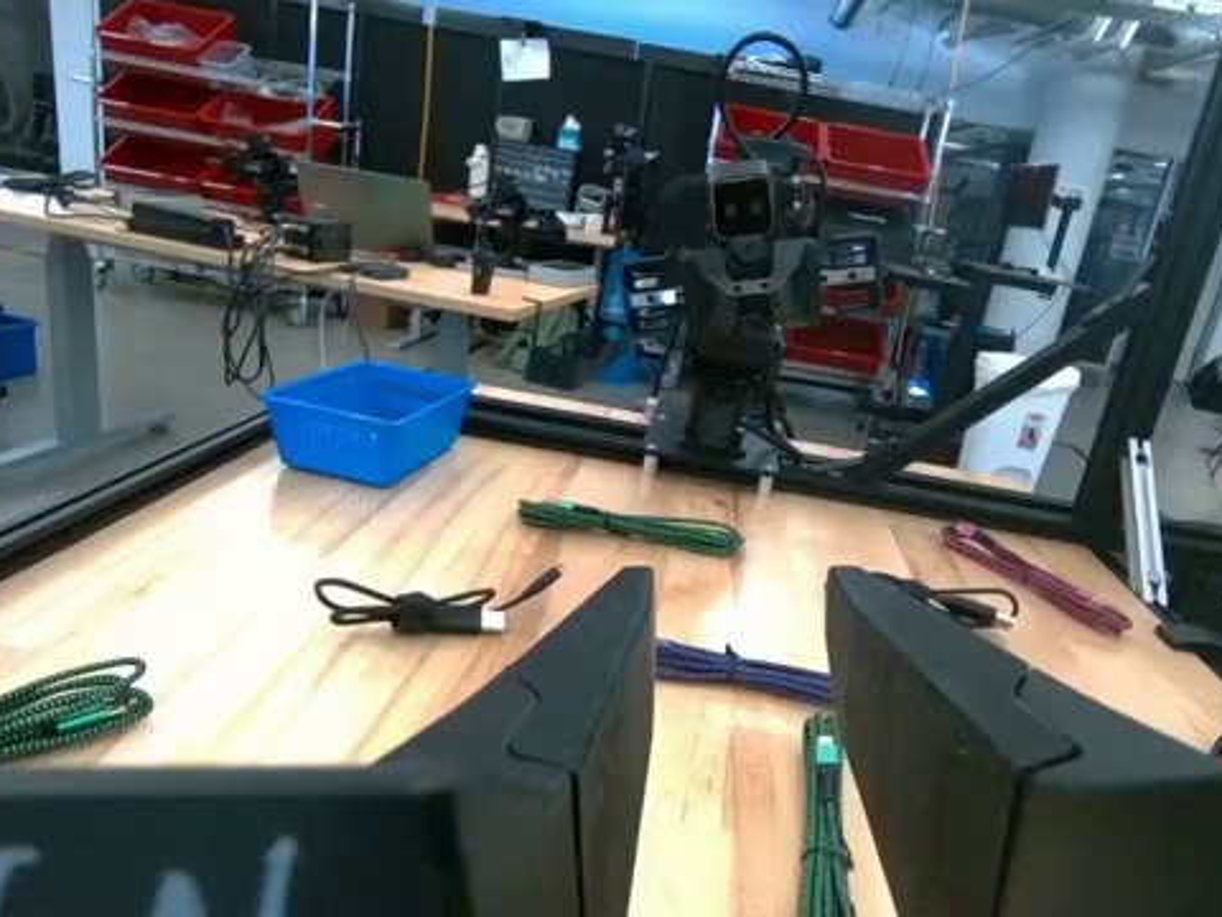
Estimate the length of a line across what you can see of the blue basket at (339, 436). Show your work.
Real size ≈ 15.1 cm
Edge pixels: (266, 402), (454, 439)
Size in pixels = √((454 − 266)² + (439 − 402)²) = 192 px
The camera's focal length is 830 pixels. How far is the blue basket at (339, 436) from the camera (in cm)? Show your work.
Depth = focal length × real size / size in pixels = 830 × 15.1 / 192 = 65.3 cm
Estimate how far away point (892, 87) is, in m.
4.53
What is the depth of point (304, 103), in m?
4.30
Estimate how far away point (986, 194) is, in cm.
398.7
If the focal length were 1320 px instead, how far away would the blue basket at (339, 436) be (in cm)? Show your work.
Depth = focal length × real size / size in pixels = 1320 × 15.1 / 192 = 103.8 cm
